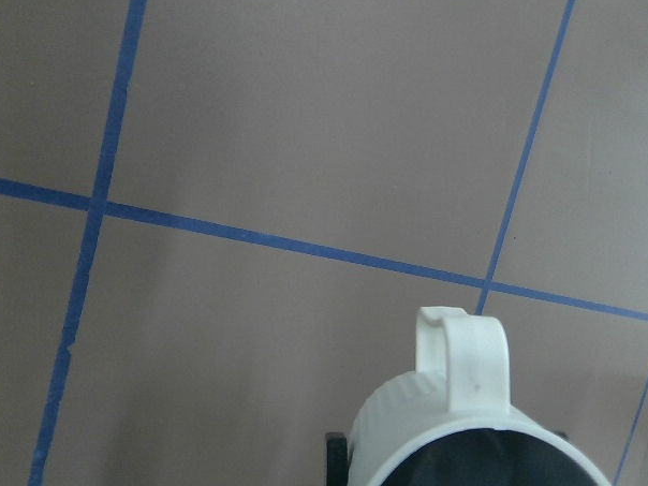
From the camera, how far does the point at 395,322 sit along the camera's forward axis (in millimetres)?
490

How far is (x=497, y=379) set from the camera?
0.144m

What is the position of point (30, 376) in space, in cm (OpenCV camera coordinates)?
(-20.3, 9.2, 34.5)

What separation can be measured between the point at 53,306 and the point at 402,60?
1.114ft

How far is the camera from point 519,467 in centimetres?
21.0

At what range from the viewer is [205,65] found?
362mm

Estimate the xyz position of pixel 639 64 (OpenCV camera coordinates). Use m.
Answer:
(0.379, -0.214, 0.594)

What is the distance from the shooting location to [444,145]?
18.80 inches

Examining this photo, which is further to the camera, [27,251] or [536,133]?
[536,133]

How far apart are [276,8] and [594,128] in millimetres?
405

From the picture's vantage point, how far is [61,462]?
365 mm

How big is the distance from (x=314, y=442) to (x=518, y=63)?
423 mm

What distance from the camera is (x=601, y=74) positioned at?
56.5 centimetres

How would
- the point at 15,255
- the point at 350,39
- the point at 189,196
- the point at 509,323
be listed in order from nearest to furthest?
the point at 15,255 < the point at 189,196 < the point at 350,39 < the point at 509,323

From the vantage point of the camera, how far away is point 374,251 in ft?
1.518

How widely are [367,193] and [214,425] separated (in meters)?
0.238

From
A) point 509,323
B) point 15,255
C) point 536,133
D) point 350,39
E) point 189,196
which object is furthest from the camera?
point 509,323

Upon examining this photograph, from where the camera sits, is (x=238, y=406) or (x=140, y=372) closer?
(x=140, y=372)

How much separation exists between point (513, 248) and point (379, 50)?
26.5 cm

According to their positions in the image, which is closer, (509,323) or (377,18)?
(377,18)

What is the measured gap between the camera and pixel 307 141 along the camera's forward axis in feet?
1.346

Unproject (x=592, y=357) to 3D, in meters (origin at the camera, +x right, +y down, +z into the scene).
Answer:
(0.360, 0.154, 0.662)

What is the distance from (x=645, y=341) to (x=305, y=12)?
66.9cm
